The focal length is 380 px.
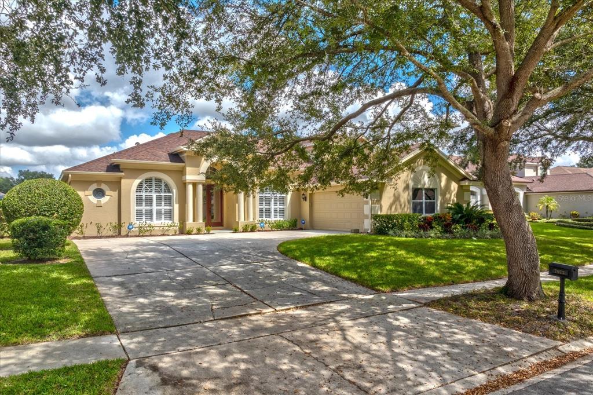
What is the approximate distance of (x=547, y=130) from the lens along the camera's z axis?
14.1 meters

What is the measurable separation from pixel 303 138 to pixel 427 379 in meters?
7.17

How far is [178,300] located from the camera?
269 inches

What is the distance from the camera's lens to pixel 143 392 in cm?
359

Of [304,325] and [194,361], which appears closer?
[194,361]

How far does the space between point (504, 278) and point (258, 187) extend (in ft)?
21.9

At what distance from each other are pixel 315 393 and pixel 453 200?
756 inches

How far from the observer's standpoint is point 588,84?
10.8 m

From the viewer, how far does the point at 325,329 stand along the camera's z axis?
17.8ft

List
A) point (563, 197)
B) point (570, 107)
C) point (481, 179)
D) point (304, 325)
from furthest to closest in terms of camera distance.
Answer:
point (563, 197), point (570, 107), point (481, 179), point (304, 325)

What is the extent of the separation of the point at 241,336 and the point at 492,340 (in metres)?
3.38

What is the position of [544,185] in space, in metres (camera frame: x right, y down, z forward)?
(22.28, -1.07, 34.16)

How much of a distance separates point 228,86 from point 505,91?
545cm

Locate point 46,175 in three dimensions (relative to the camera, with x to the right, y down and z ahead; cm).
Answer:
(-3879, -346, 5891)

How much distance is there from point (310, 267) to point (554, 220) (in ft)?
87.2

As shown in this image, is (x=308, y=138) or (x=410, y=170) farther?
(x=410, y=170)

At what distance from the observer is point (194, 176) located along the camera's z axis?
1941 centimetres

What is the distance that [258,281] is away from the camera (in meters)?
8.38

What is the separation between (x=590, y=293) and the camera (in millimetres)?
7582

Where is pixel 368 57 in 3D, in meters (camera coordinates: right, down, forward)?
(1.59, -3.12, 8.44)

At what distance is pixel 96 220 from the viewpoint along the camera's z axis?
17.8m

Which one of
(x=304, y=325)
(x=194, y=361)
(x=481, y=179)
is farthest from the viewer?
(x=481, y=179)

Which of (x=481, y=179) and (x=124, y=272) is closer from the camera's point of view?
(x=481, y=179)
